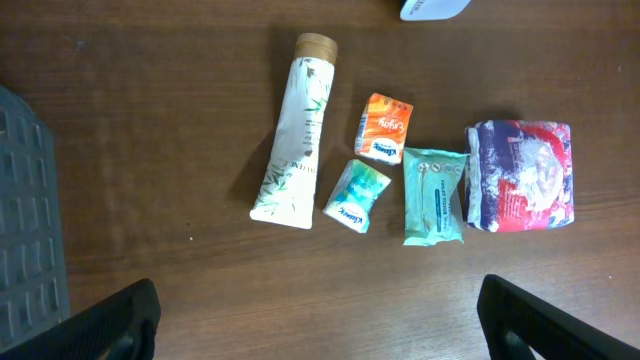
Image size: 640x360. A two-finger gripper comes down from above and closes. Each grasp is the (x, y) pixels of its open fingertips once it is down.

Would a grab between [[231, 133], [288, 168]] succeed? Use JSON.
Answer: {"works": false, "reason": "finger_hits_object"}

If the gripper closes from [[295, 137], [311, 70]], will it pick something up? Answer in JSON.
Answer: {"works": false, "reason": "too_narrow"}

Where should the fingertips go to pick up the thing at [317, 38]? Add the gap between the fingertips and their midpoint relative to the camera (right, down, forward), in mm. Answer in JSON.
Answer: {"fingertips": [[267, 128], [325, 138]], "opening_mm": 67, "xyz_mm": [-28, -54, 373]}

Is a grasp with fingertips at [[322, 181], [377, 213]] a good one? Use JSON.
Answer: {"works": true}

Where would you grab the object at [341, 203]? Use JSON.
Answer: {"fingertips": [[328, 181], [374, 208]]}

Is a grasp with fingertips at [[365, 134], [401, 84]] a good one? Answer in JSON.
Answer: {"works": false, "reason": "finger_hits_object"}

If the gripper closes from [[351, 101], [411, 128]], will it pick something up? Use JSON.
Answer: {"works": true}

